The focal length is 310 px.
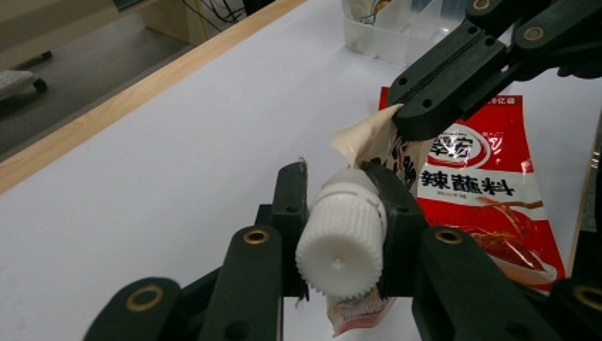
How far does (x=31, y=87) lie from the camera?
1.533m

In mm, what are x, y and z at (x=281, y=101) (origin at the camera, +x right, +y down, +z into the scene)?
(-26, -91, 408)

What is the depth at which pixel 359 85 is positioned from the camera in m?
0.421

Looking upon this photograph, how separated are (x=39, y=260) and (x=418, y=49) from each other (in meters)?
0.487

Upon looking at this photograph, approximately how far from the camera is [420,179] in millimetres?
307

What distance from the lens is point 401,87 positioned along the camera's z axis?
0.383ft

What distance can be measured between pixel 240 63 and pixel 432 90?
1.369ft

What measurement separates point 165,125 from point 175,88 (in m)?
0.078

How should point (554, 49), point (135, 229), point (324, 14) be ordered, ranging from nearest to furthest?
1. point (554, 49)
2. point (135, 229)
3. point (324, 14)

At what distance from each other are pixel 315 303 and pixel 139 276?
155 millimetres

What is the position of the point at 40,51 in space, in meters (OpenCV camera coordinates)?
(-0.962, -0.437, 1.128)

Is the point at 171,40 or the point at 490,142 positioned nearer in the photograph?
the point at 490,142

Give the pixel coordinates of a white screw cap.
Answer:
(341, 237)

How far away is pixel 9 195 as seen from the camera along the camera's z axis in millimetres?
334

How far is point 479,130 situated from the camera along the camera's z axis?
1.110ft

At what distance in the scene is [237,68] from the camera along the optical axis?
465 mm

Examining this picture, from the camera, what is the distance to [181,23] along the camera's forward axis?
5.461ft

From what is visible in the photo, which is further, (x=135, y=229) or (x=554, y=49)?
(x=135, y=229)
